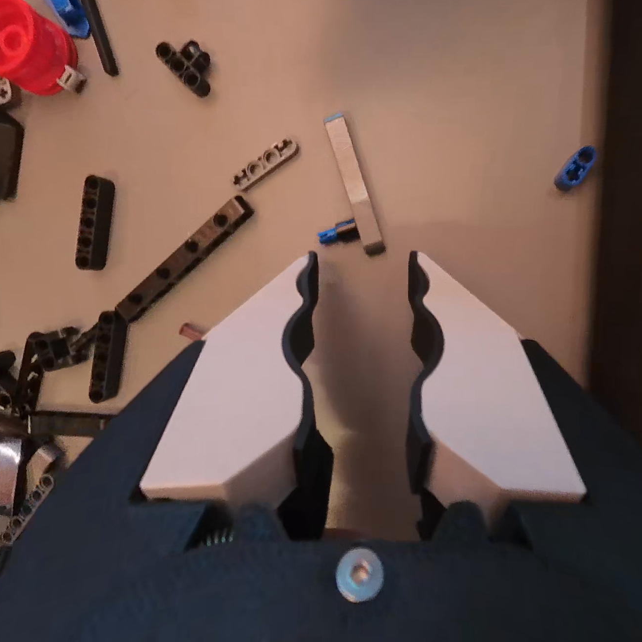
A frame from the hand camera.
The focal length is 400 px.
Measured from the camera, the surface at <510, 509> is 2.4 in away.
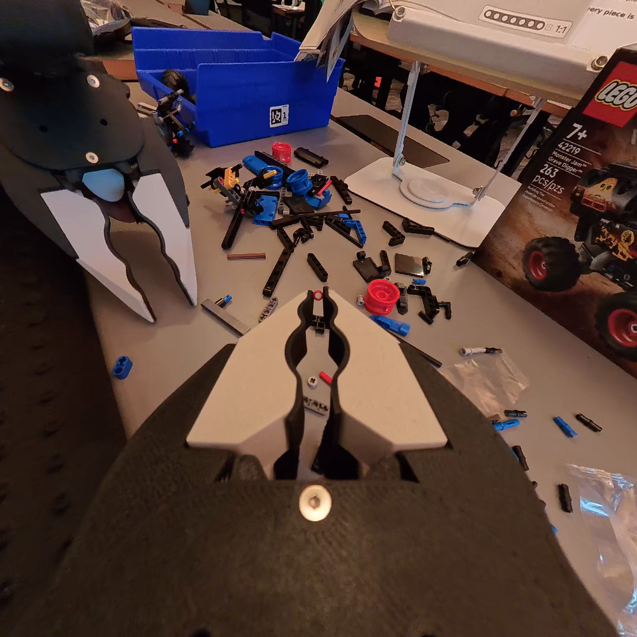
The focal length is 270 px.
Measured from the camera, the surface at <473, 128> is 86.1 in away.
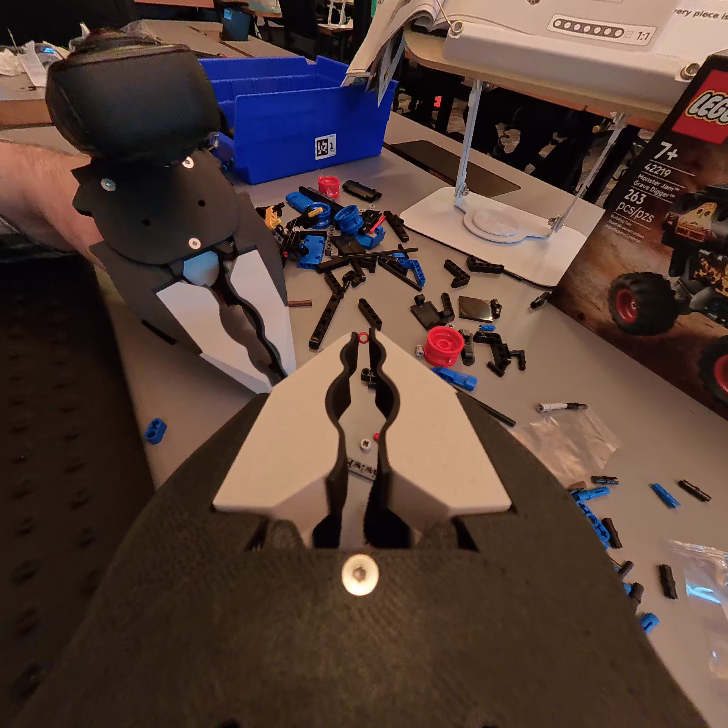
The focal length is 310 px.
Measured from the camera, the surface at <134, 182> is 6.2 in away.
